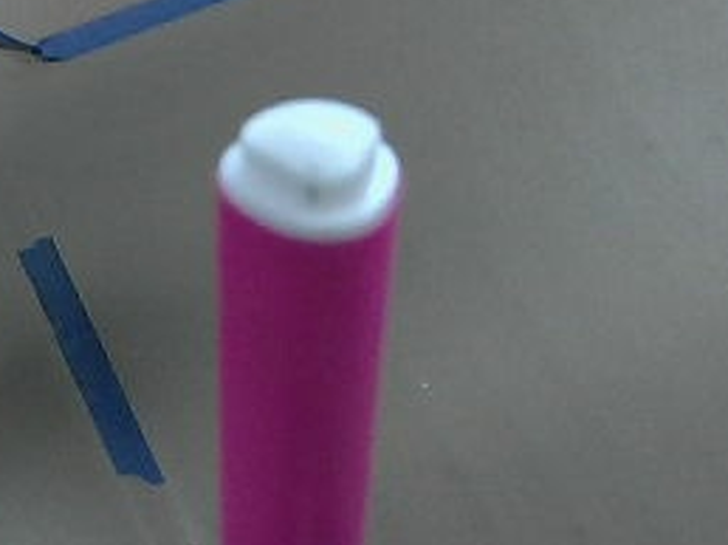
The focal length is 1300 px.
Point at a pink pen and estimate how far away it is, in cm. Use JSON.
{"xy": [311, 176], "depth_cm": 10.8}
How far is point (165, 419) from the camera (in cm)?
33.0
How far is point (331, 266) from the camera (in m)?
0.110
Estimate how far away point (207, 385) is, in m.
0.335
